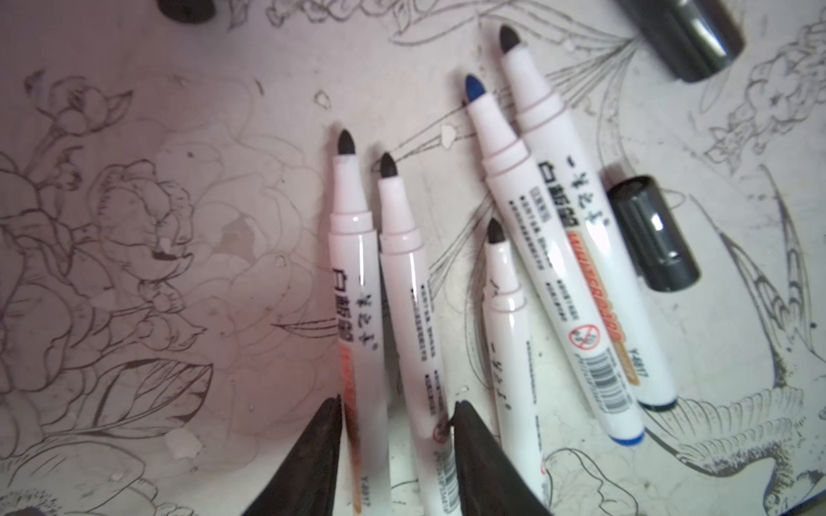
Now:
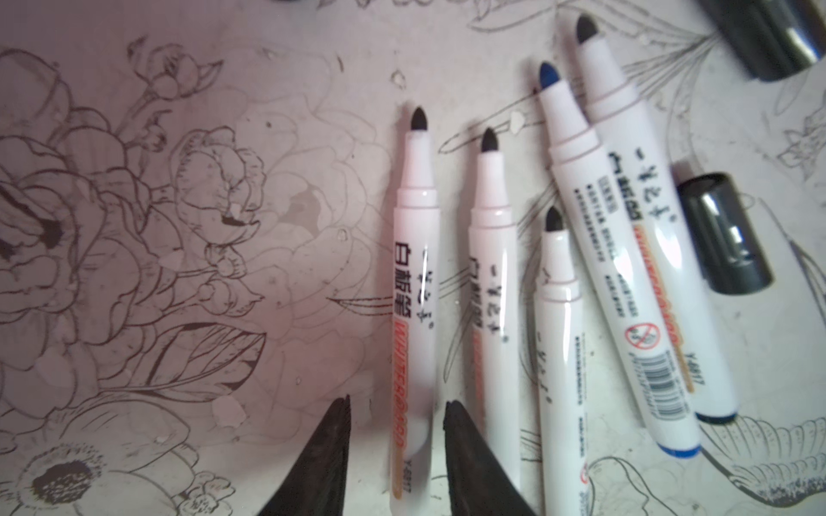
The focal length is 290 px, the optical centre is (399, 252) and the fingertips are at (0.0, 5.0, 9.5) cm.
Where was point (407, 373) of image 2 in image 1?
[355, 395]
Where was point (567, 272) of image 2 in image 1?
[511, 282]
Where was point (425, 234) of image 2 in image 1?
[359, 259]
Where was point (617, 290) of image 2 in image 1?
[558, 296]
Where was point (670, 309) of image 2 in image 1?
[611, 309]
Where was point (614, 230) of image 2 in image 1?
[549, 239]
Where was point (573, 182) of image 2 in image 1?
[507, 193]
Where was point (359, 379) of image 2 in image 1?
[313, 399]
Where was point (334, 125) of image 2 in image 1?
[260, 151]
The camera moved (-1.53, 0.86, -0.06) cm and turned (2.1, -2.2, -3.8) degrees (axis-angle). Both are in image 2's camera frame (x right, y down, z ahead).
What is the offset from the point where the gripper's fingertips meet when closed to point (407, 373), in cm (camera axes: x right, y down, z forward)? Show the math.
Match in image 1: (355, 395)
Lens distortion: small
Without the rotation = (355, 395) rotated by (-2.1, 2.2, 3.8) degrees = (356, 405)
Parallax in x = 356 - 407 = -51 px
Pixels from centre = 356 - 399 = -43 px
Depth = (focal length * move right - pixels from centre * move ahead) / parallax = (290 * (-1.53) - (-43) * (-0.06)) / (-51) = (-443.7 - 2.58) / (-51) = -446.28 / (-51) = 8.8 cm
Right of the camera ~ 0.2 cm
Down from the camera ~ 3.4 cm
From the fingertips = (right, down, depth) - fingertips = (0.2, 3.4, 8.8) - (0.0, 5.0, 9.5) = (0.2, -1.6, -0.7) cm
Between the fingers? maybe
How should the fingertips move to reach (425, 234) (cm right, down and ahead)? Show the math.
Match in image 1: (359, 259)
Lens distortion: small
Without the rotation = (359, 259) rotated by (-2.1, 2.2, 3.8) degrees = (370, 267)
Parallax in x = 370 - 425 = -55 px
Pixels from centre = 370 - 399 = -29 px
Depth = (focal length * move right - pixels from centre * move ahead) / parallax = (290 * (-1.53) - (-29) * (-0.06)) / (-55) = (-443.7 - 1.74) / (-55) = -445.44 / (-55) = 8.1 cm
Right of the camera = (x - centre x) * depth / focal length = (425 - 399) * 8.1 / 290 = 0.7 cm
Down from the camera = (y - centre y) * depth / focal length = (234 - 252) * 8.1 / 290 = -0.5 cm
From the fingertips = (right, down, depth) - fingertips = (0.7, -0.5, 8.1) - (0.0, 5.0, 9.5) = (0.7, -5.5, -1.4) cm
Between the fingers? no
